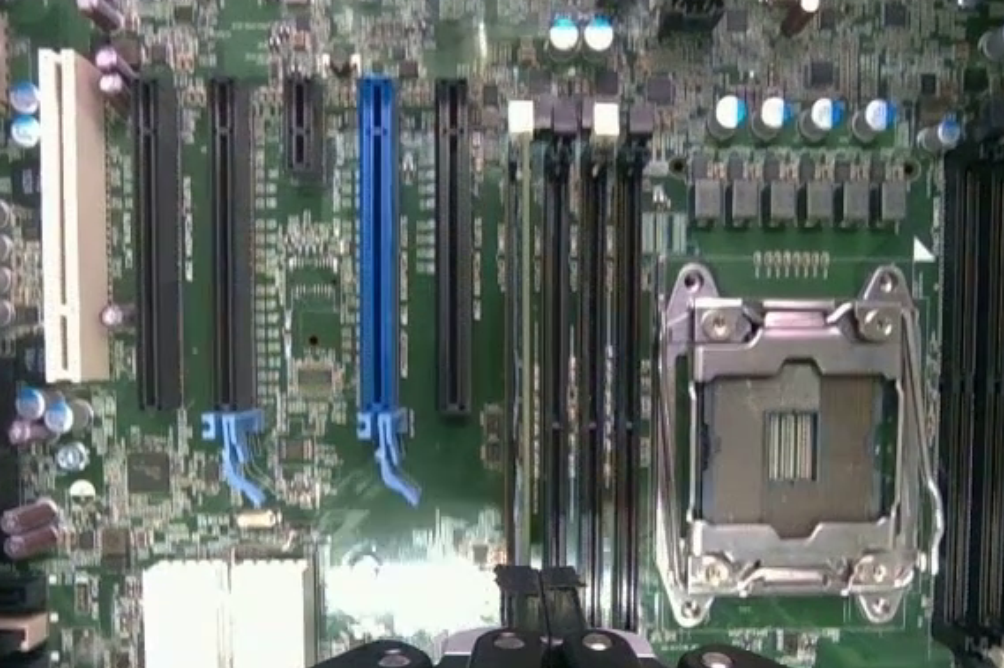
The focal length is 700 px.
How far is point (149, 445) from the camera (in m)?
0.198
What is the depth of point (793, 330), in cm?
19.2
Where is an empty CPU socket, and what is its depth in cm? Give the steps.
Pixel: (793, 446)
Endpoints: (794, 302), (794, 593)
Size in pixels = 593 - 302 = 291 px
Real size ~ 8.3 cm
Depth = focal length * real size / size in pixels = 700 * 8.3 / 291 = 20.0 cm
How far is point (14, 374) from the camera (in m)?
0.193
